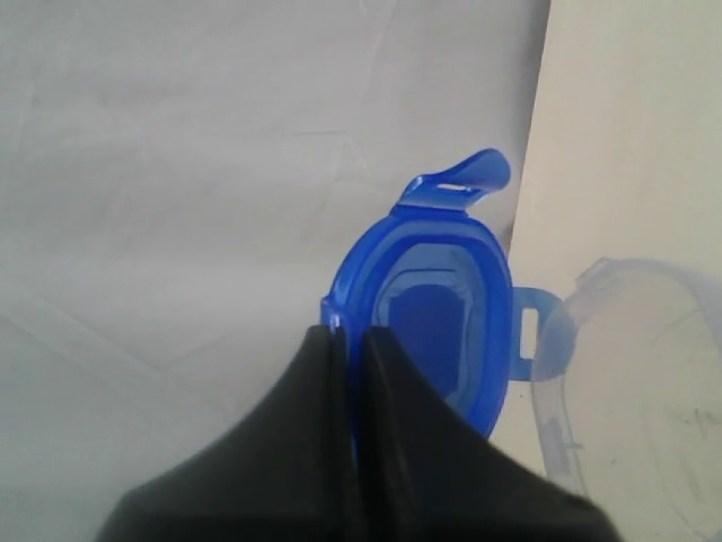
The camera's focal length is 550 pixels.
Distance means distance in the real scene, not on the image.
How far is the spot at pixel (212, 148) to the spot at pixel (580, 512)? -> 486mm
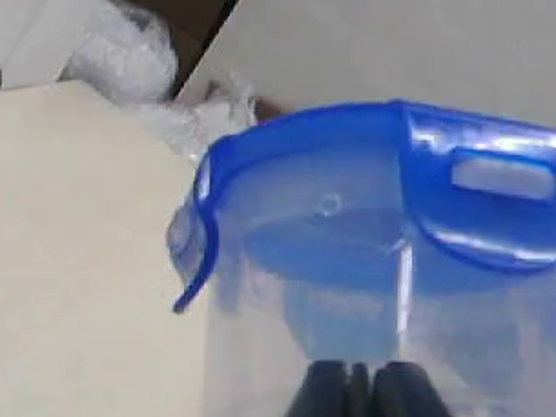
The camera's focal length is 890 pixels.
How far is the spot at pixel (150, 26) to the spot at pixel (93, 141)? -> 920mm
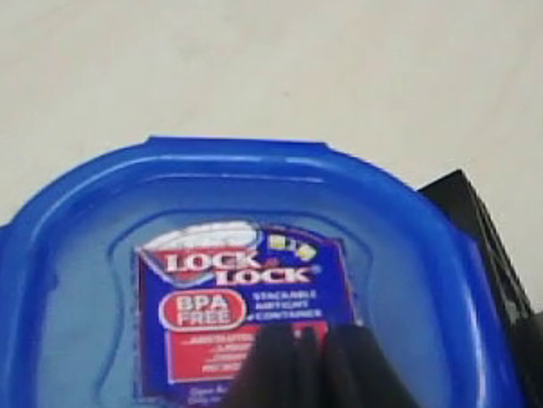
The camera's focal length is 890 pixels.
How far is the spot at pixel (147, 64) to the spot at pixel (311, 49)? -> 83mm
